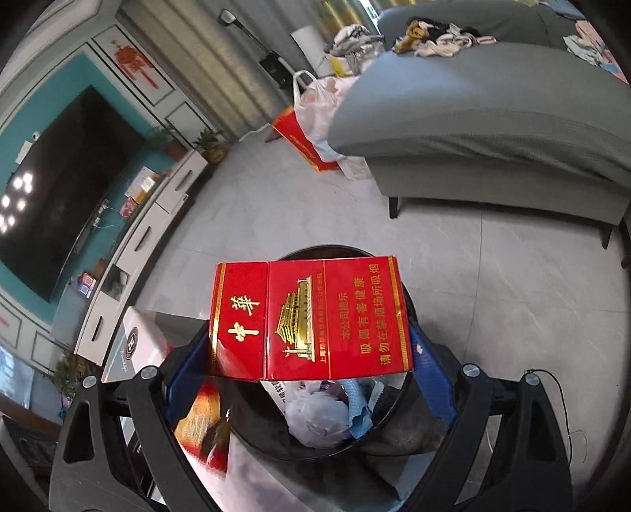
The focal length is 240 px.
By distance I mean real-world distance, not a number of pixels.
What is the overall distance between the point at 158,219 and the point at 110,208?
513 millimetres

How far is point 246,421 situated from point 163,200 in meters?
1.969

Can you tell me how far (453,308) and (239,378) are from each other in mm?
588

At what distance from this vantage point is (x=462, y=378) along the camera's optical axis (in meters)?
0.063

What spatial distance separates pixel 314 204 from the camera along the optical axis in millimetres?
1026

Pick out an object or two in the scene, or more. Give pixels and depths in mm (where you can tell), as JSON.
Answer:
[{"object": "grey sofa", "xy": [492, 130], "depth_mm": 302}, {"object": "wrapper", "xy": [201, 422]}, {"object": "red cigarette box", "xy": [311, 319], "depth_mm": 100}]

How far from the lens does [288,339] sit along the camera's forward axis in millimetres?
96

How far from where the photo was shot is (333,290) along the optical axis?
0.348ft

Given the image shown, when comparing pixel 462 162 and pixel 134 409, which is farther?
pixel 462 162

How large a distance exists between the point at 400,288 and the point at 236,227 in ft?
4.174

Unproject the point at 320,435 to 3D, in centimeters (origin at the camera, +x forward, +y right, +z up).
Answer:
(19.3, 0.8, -17.8)

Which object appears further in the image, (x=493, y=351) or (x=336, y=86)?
(x=336, y=86)

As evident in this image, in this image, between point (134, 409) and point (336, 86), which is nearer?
point (134, 409)

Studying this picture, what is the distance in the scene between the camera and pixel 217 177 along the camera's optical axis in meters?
1.968

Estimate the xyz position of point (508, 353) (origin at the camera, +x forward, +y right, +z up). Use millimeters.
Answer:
(391, 453, -226)

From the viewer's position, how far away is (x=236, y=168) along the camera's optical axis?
1838 millimetres

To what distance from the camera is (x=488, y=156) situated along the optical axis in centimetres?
35.5

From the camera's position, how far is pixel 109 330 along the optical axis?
1333 millimetres
